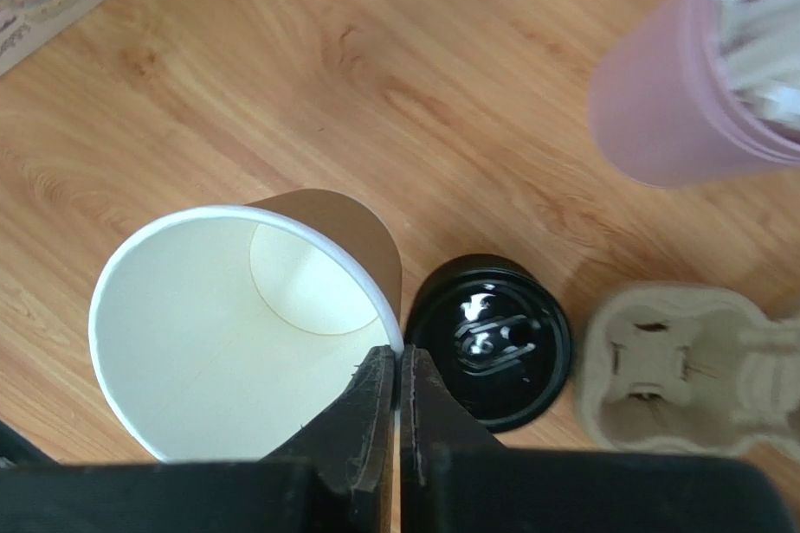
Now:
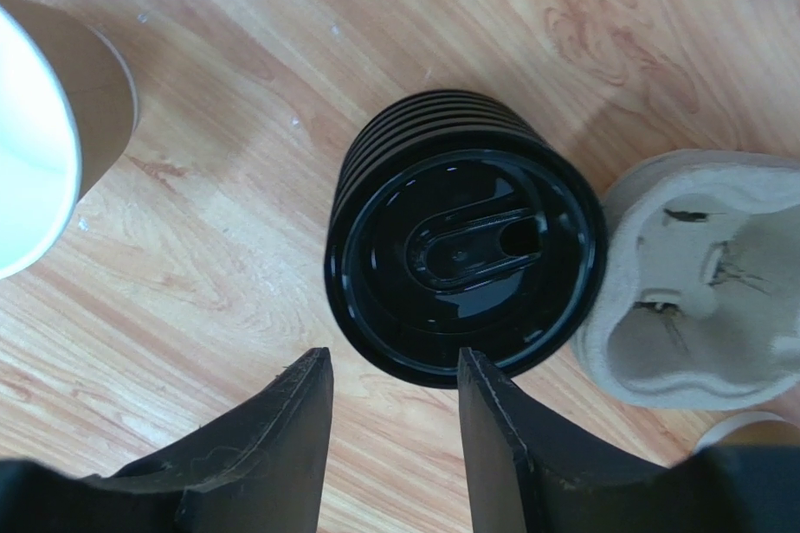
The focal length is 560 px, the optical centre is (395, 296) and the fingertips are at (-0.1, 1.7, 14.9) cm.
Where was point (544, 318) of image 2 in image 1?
[540, 387]
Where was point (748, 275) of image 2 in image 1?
[704, 367]
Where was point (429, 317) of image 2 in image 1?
[467, 389]
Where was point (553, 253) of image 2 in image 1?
[543, 345]
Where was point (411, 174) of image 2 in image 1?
[450, 295]
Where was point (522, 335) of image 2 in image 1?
[525, 403]
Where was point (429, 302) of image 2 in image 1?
[466, 379]
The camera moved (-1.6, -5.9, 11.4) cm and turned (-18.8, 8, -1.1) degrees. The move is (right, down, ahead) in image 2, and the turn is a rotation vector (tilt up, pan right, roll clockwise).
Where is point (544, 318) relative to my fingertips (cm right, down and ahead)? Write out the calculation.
Same point in image 1: (540, 387)
Lens distortion: small
With the camera's turn undone = (540, 387) rotated by (18.8, -8, 1.1) degrees = (458, 203)
Shift in y = 203 − 318 = -115 px
Pixels from centre = 203 − 296 = -93 px
Depth = (focal length × move down − pixels from centre × move ahead) / shift = (560 × (-5.9) − (-93) × 11.4) / (-115) = (-3304 − (-1060.2)) / (-115) = -2243.8 / (-115) = 19.5 cm
Right of the camera = (x − centre x) × depth / focal length = (544 − 395) × 19.5 / 560 = 5.2 cm
Down from the camera = (y − centre y) × depth / focal length = (318 − 296) × 19.5 / 560 = 0.8 cm
From the fingertips = (right, down, depth) − fingertips = (5.2, 0.8, 19.5) − (-0.1, 1.7, 14.9) = (5.3, -0.9, 4.6) cm
Would the fingertips close on that exact spot? no
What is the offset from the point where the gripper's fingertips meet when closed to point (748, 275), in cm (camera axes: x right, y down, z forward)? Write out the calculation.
Same point in image 1: (704, 367)
Lens distortion: small
With the camera's turn undone = (704, 367) rotated by (18.8, -8, 1.1) degrees = (611, 187)
Shift in x = 611 − 748 = -137 px
Pixels from centre = 611 − 395 = 216 px
Depth = (focal length × move right − pixels from centre × move ahead) / shift = (560 × (-1.6) − 216 × 11.4) / (-137) = (-896 − 2462.4) / (-137) = -3358.4 / (-137) = 24.5 cm
Right of the camera ≈ 15.6 cm
Down from the camera ≈ -0.9 cm
From the fingertips = (right, down, depth) − fingertips = (15.6, -0.9, 24.5) − (-0.1, 1.7, 14.9) = (15.7, -2.6, 9.6) cm
Would the fingertips close on that exact spot? no
